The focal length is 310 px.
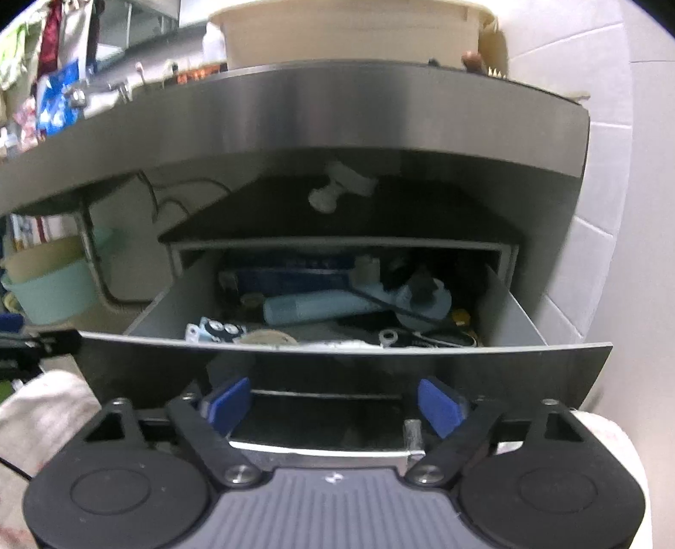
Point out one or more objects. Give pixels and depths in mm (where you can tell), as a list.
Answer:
- silver handle bar [329,455]
- blue box [294,273]: 464 mm
- tape roll [269,337]: 317 mm
- drawer [504,320]: 327 mm
- white tiled wall [602,234]: 210 mm
- pale blue tube [320,311]: 425 mm

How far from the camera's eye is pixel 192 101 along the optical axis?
0.743ft

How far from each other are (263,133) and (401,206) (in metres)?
0.279

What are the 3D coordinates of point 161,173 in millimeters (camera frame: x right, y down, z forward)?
(-476, -288, 746)

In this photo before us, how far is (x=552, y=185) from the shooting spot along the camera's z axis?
0.957 feet

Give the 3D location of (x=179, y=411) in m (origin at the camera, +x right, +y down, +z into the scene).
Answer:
(-0.046, 0.038, 0.077)

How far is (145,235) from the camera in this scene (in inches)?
32.84

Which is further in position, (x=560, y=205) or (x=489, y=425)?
(x=560, y=205)

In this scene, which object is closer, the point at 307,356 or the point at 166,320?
the point at 307,356

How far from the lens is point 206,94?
0.736 ft

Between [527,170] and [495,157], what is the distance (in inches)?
6.33

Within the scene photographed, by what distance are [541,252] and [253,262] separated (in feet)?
1.339

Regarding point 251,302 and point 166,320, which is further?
point 251,302

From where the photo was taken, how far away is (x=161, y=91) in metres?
0.220

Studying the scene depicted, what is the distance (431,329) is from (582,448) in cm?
35.3

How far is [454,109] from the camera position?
0.221m

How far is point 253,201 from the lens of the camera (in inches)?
21.01

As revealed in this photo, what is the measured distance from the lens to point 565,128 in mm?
210
